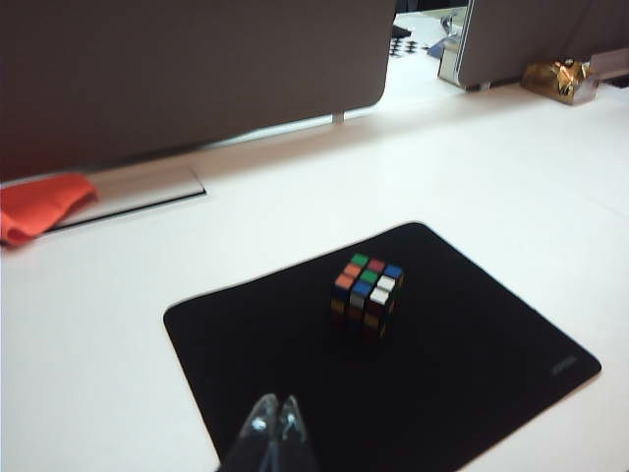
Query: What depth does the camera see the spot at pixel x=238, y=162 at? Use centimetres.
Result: 75.0
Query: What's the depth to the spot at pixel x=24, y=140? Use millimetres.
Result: 625
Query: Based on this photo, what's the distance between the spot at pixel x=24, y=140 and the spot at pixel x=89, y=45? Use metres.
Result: 0.163
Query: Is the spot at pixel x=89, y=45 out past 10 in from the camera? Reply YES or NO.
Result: YES
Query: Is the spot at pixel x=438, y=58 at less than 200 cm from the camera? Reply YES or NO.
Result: YES
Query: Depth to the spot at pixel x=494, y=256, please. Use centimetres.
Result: 57.9
